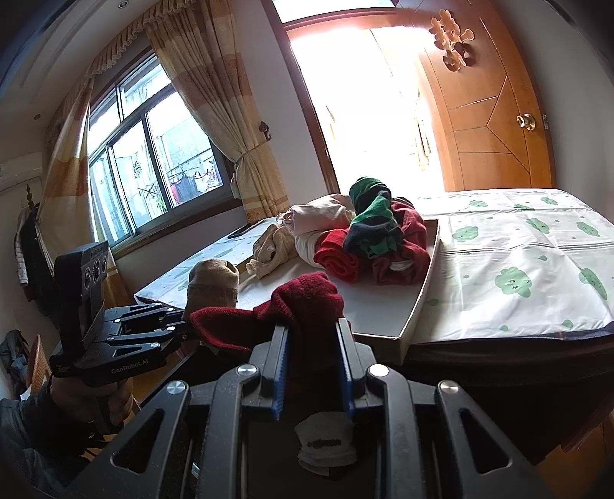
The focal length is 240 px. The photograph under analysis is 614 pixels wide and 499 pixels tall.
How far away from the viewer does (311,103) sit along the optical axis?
111.8 centimetres

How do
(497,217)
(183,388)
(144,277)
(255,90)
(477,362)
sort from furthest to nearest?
(144,277) → (255,90) → (497,217) → (477,362) → (183,388)

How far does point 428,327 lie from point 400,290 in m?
0.067

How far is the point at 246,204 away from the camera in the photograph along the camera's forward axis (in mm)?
1268

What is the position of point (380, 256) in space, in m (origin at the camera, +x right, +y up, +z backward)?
(0.077, 0.009, -0.249)

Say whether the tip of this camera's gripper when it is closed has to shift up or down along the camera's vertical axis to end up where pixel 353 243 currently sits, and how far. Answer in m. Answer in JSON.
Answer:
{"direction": "up", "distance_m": 0.059}

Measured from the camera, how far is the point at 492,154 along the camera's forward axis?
0.731 meters

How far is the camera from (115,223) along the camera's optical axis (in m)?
1.670

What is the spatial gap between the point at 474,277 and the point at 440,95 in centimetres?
131.1

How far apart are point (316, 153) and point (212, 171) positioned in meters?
0.749

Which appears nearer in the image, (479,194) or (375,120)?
(479,194)

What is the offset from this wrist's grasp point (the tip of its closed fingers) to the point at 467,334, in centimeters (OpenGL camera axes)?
(12.5, -1.9, -2.3)

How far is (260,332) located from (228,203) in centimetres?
139.5

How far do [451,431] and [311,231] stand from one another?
0.316 meters

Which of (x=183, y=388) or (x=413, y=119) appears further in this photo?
(x=413, y=119)

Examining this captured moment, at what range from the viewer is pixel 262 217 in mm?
1291

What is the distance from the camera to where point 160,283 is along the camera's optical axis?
1.885 ft

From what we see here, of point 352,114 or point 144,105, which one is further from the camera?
point 352,114

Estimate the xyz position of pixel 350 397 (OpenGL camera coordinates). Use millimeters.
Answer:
(14, -44, -69)

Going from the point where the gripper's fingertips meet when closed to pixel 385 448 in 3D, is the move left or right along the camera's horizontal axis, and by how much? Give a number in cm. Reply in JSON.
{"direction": "right", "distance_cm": 1.9}

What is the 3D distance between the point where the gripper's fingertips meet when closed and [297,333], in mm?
19

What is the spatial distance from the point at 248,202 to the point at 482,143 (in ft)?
4.160

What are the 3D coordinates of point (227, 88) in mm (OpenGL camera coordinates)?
(-484, 1027, -1032)

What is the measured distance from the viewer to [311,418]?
259mm

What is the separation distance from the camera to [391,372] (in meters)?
0.074

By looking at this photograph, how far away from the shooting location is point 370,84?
2.211 meters

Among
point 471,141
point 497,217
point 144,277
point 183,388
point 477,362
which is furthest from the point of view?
point 144,277
